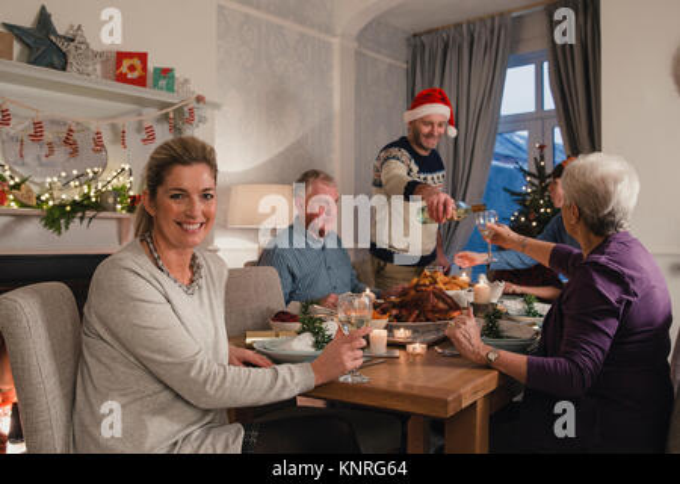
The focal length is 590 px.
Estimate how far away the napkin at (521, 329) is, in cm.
174.7
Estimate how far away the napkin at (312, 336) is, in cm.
161.4
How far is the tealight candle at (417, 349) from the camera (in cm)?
159.8
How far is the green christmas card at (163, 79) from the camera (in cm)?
392.4
